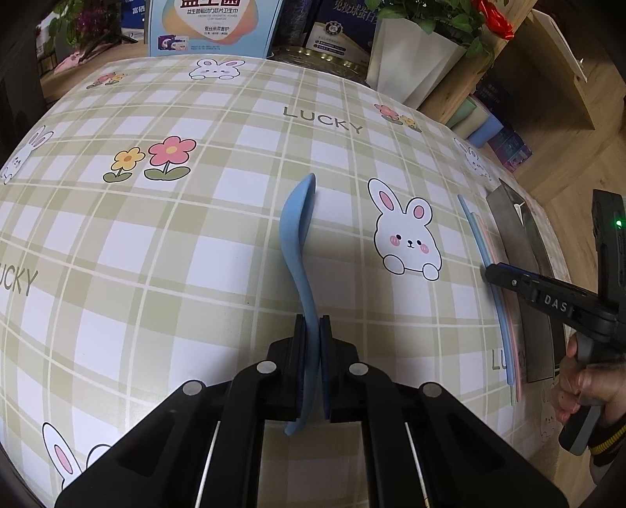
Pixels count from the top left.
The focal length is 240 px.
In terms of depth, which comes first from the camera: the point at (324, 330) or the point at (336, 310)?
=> the point at (324, 330)
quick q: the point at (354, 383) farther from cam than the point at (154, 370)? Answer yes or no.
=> no
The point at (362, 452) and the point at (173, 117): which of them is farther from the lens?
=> the point at (173, 117)
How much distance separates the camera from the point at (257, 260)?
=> about 140 mm
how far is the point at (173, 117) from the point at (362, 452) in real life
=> about 305 mm
